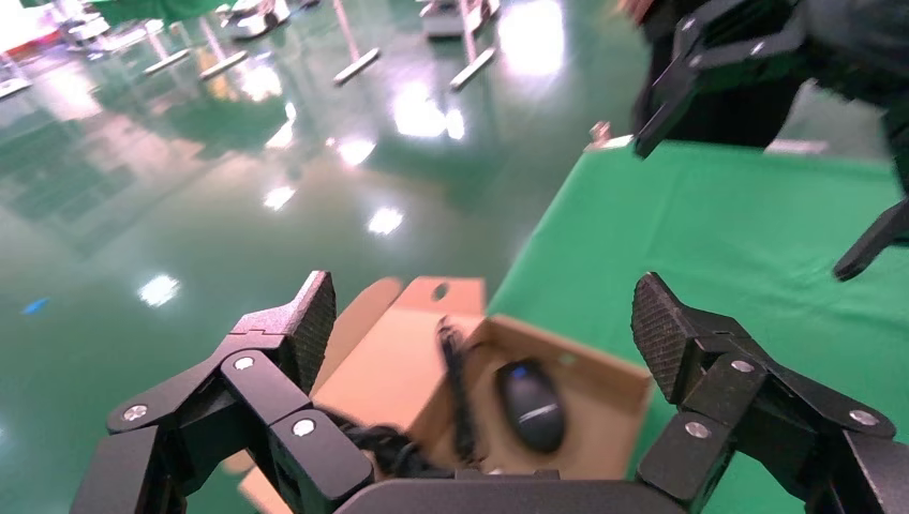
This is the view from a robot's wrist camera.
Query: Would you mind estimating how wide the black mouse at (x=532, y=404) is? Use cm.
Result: Somewhere near 5.6 centimeters.
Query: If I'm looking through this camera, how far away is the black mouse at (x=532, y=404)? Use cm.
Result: The depth is 45.2 centimeters.
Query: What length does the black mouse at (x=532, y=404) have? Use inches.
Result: Maybe 3.8 inches.
